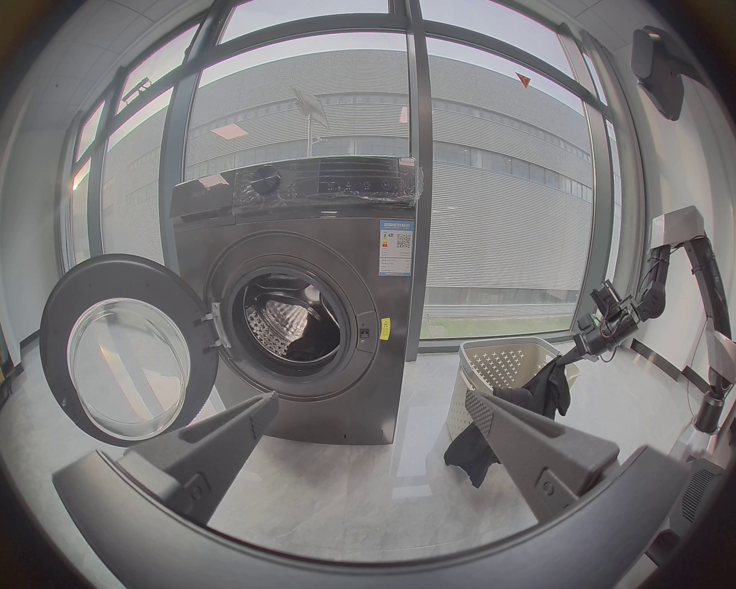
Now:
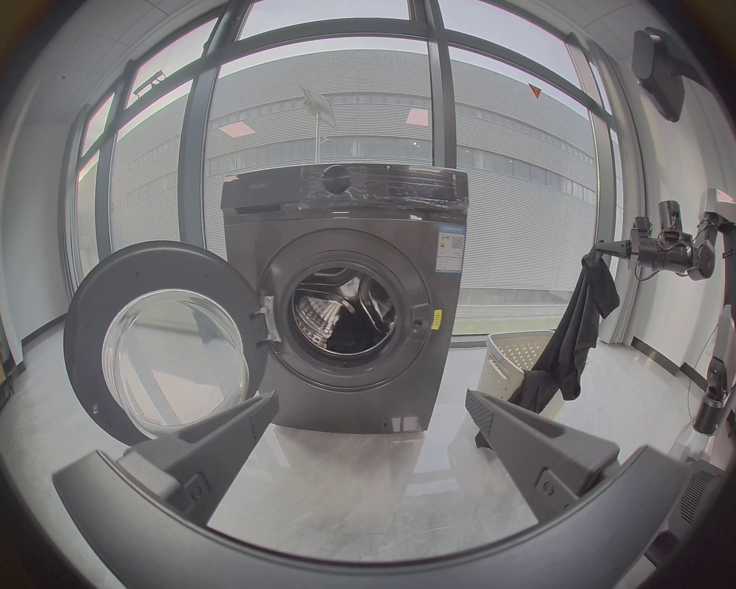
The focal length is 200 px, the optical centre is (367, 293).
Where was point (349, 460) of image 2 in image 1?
[308, 469]
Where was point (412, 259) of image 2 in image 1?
[351, 261]
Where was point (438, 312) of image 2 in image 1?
[386, 320]
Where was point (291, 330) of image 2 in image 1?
[240, 336]
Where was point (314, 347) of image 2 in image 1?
[267, 354]
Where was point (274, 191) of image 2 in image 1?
[212, 197]
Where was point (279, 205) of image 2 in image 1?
[217, 211]
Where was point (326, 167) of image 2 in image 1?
[256, 168]
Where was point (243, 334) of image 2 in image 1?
[188, 340]
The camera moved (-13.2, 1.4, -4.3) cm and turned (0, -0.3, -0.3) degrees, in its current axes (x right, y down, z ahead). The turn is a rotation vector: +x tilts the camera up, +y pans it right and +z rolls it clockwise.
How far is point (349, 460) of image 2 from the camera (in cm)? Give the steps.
In image 1: (308, 469)
Lens distortion: too large to triangulate
Depth ~ 54.0 cm
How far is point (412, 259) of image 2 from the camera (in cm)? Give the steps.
In image 1: (351, 261)
Lens distortion: small
Without the rotation = (351, 261) rotated by (0, 0.3, 0.3) degrees = (352, 261)
Shift in x = 352 - 412 = -60 px
Pixels from centre = 352 - 367 = -15 px
Depth = (focal length * move right - pixels from centre * move ahead) / shift = (200 * (-13.2) - (-15) * (-4.3)) / (-60) = (-2640 - 64.5) / (-60) = -2704.5 / (-60) = 45.1 cm
